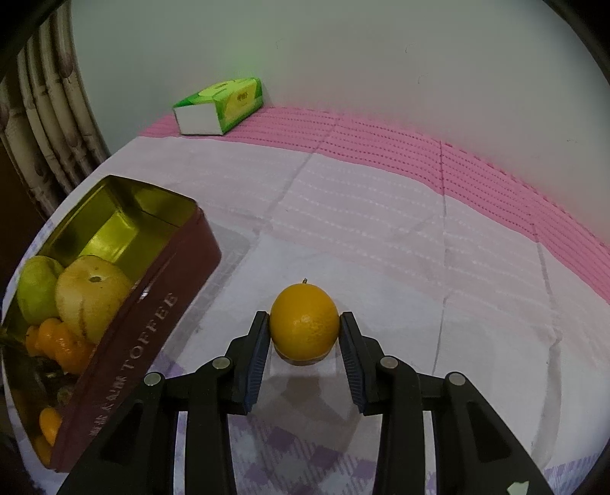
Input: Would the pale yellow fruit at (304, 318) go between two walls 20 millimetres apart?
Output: No.
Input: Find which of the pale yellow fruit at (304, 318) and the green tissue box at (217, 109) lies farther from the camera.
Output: The green tissue box.
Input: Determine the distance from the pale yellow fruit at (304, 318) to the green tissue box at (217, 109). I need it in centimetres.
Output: ~31.4 centimetres.
